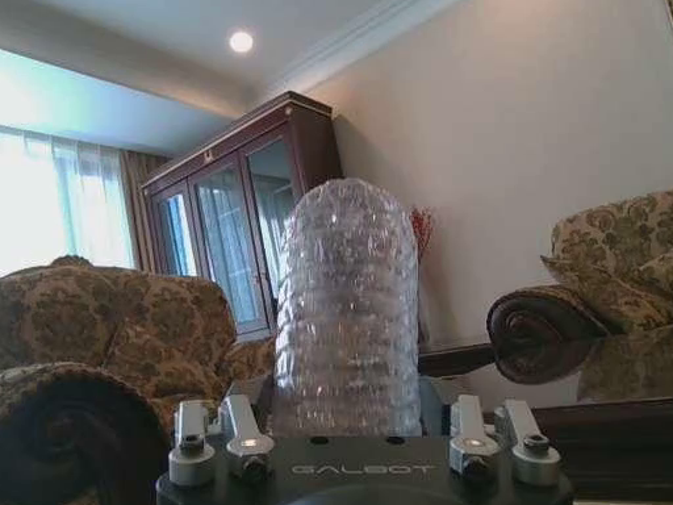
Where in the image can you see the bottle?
(350, 296)

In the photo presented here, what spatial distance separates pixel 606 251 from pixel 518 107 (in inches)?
34.67

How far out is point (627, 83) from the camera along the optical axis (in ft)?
7.35

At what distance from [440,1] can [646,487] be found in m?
2.77

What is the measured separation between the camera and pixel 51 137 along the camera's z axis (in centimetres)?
328.8

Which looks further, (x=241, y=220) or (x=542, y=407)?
(x=241, y=220)

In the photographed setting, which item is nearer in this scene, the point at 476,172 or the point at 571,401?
the point at 571,401

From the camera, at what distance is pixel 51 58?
8.210ft

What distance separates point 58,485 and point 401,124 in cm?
252.3

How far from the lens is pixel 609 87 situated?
228.1cm

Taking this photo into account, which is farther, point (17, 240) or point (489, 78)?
point (17, 240)

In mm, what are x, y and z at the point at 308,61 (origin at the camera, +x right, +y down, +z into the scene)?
(-180, -1201, 3268)

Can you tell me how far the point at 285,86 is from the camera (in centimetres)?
338.4

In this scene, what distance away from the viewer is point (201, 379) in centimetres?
147.5

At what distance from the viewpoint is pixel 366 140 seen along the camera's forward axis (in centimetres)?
300.6

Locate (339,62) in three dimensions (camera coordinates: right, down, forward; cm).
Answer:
(1.8, -114.4, 314.1)

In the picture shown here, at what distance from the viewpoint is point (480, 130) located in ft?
8.58

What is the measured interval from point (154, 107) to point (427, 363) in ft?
7.57
